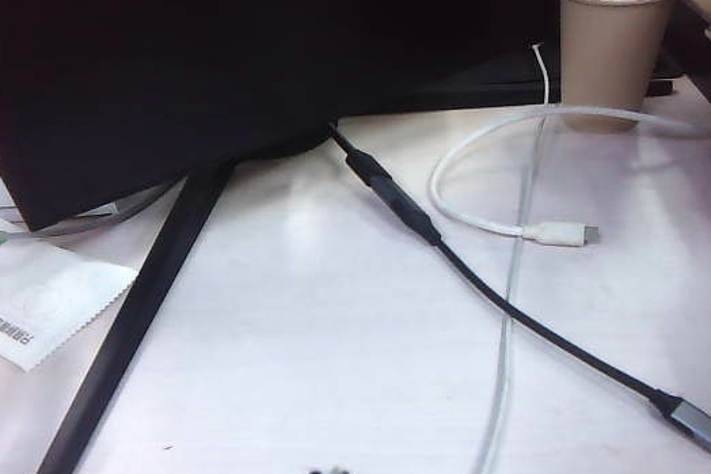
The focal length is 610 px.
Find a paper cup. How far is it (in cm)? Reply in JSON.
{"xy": [608, 42], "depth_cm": 38.9}
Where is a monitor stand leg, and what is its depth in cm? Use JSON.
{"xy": [137, 313], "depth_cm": 30.6}
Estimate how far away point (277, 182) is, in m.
0.41
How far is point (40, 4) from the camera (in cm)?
25.5
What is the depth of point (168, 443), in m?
0.25
